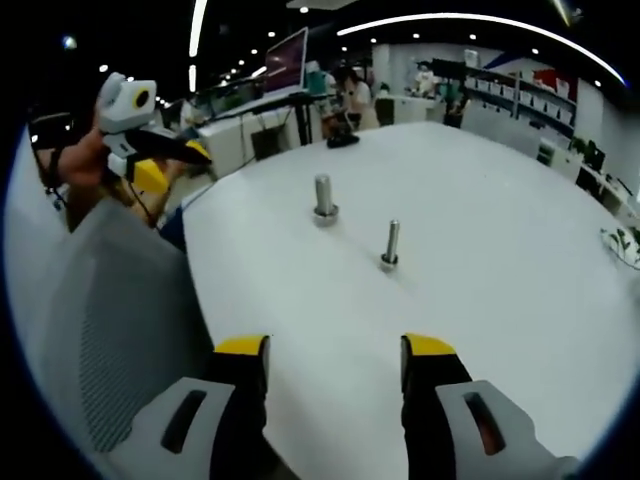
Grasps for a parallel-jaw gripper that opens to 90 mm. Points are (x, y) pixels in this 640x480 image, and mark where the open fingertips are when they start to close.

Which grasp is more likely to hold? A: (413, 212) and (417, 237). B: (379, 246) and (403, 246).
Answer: B

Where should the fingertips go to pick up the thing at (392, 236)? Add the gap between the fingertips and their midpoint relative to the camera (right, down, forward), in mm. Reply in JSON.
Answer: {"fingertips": [[374, 250], [407, 243]], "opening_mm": 35, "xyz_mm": [63, 3, 202]}

